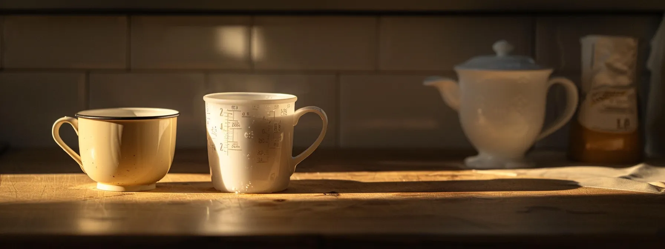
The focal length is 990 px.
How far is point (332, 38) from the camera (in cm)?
143.2
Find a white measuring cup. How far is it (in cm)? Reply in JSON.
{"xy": [254, 140], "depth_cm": 108.0}
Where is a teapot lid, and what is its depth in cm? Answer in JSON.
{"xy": [501, 60], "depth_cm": 125.8}
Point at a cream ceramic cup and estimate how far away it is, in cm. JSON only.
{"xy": [123, 146], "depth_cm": 107.8}
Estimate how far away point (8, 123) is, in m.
1.43
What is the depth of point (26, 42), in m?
1.41
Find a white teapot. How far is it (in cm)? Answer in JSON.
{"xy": [503, 105], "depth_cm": 125.6}
